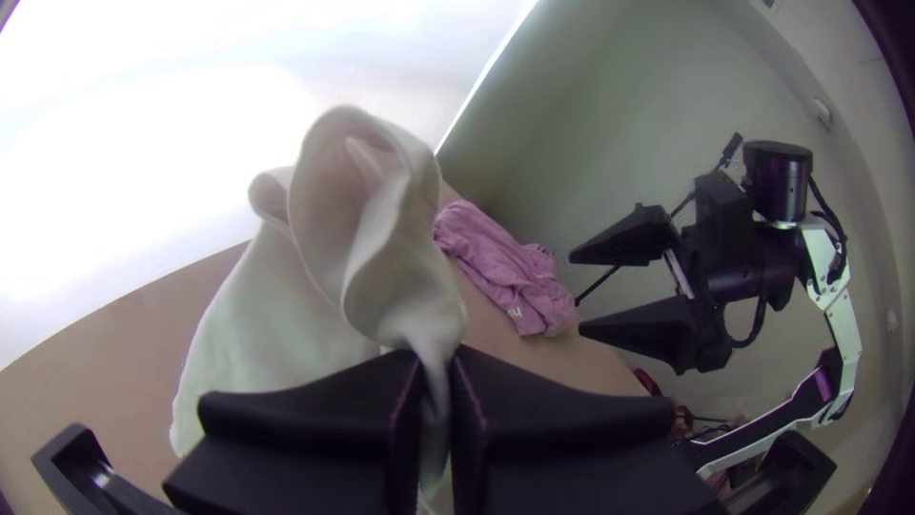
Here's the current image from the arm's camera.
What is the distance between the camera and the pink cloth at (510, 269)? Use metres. 0.533 metres
